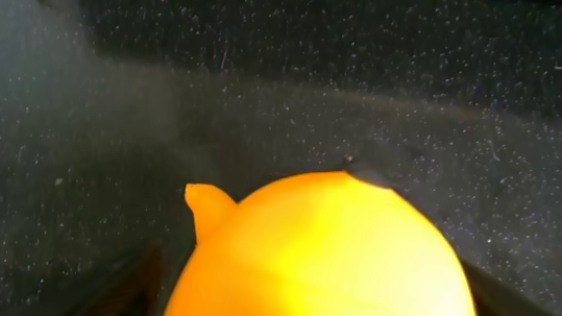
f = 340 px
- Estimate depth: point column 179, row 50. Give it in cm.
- About 21.2 cm
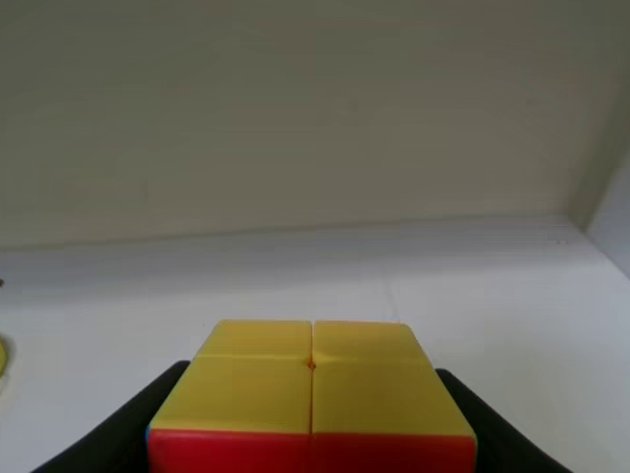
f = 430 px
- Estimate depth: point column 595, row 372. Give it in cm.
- About 24.3 cm
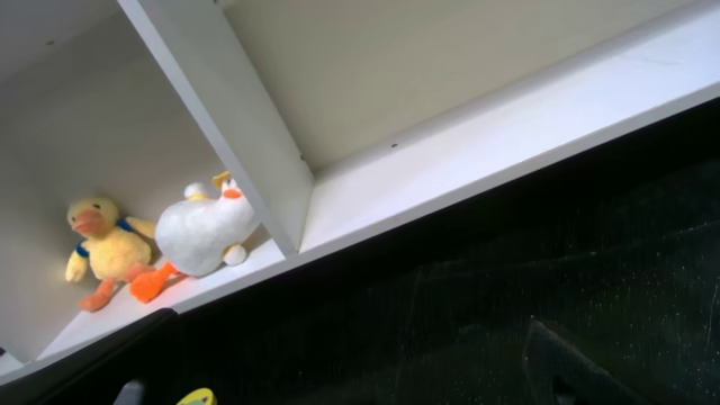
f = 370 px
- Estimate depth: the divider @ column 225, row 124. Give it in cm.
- About 30.6 cm
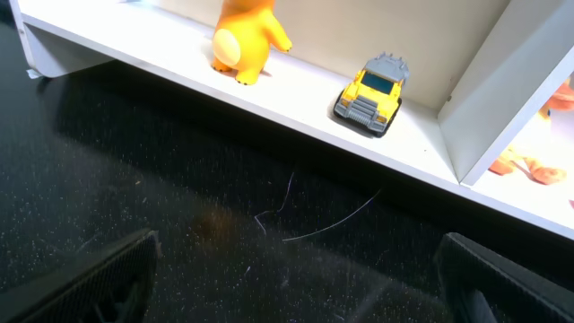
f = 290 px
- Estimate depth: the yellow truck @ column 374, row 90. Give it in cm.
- About 29.6 cm
